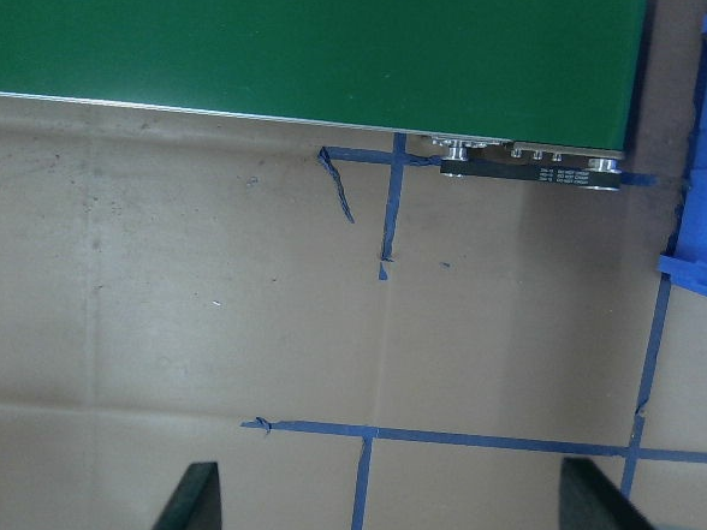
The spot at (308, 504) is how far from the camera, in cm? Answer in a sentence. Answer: The depth at the spot at (308, 504) is 50.7 centimeters.
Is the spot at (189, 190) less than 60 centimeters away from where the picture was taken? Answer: Yes
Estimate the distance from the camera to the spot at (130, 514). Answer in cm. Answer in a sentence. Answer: From where the picture was taken, the spot at (130, 514) is about 50.6 centimeters away.
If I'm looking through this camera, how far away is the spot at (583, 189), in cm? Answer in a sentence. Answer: The range from the camera to the spot at (583, 189) is 46.5 centimeters.
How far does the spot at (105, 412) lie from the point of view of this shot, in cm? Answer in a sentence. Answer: Seen from the camera, the spot at (105, 412) lies at a depth of 49.0 centimeters.
